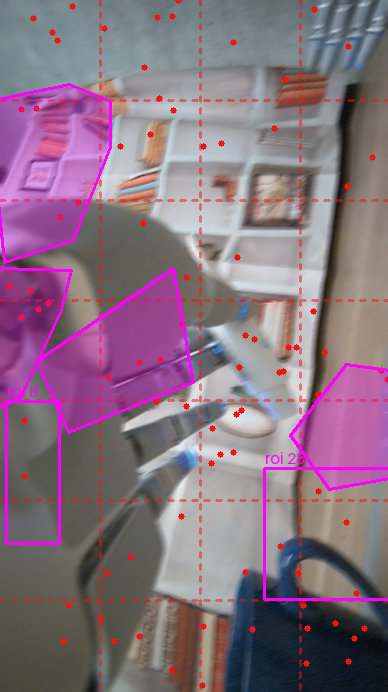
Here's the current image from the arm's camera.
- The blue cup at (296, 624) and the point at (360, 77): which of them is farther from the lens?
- The point at (360, 77)
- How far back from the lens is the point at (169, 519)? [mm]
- 411 mm
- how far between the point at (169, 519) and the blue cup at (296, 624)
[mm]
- 312 mm
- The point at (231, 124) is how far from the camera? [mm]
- 611 mm
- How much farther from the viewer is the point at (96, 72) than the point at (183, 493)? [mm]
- 358 mm
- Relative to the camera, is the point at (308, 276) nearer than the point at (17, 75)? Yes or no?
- Yes
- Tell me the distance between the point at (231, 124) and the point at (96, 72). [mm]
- 534 mm
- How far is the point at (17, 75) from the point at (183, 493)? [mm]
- 1415 mm
